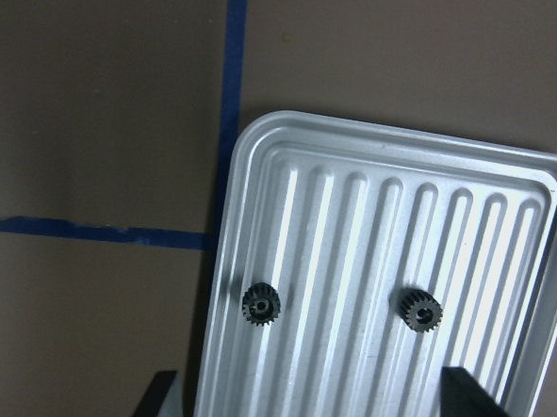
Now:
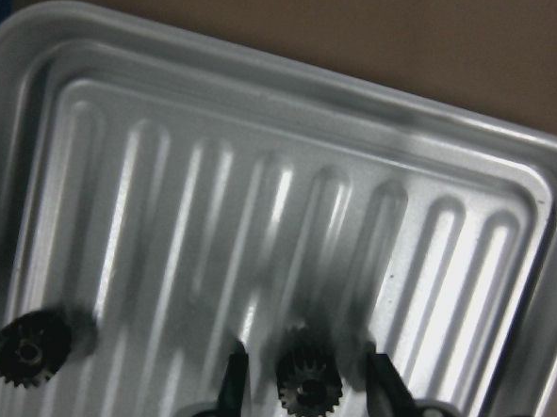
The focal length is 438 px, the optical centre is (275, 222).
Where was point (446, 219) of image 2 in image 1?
[496, 207]
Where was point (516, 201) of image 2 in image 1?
[537, 192]
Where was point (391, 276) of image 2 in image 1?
[465, 243]
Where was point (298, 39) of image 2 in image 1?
[402, 111]
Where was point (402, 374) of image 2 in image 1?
[475, 302]
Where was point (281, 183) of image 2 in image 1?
[397, 195]
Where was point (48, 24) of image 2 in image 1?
[269, 122]
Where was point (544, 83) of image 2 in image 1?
[549, 121]
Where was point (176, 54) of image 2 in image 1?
[338, 130]
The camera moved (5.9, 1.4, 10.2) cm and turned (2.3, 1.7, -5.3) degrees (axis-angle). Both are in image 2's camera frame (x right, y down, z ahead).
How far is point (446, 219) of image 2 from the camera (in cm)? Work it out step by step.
In image 1: (496, 207)
Lens distortion: small
Without the rotation = (496, 207) rotated by (-2.3, -1.7, 5.3) degrees = (480, 244)
Disparity in x = 480 - 446 = 34 px
Pixels from centre = 480 - 275 = 205 px
Depth = (focal length × move right - pixels from centre × move ahead) / disparity = (438 × 5.9 - 205 × 10.2) / 34 = (2584.2 - 2091) / 34 = 493.2 / 34 = 14.5 cm
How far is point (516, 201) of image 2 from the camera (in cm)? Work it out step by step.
In image 1: (537, 192)
Lens distortion: small
Without the rotation = (537, 192) rotated by (-2.3, -1.7, 5.3) degrees = (520, 233)
Disparity in y = 233 - 201 = 32 px
Pixels from centre = 233 - 222 = 11 px
Depth = (focal length × move down - pixels from centre × move ahead) / disparity = (438 × 1.4 - 11 × 10.2) / 32 = (613.2 - 112.2) / 32 = 501 / 32 = 15.7 cm
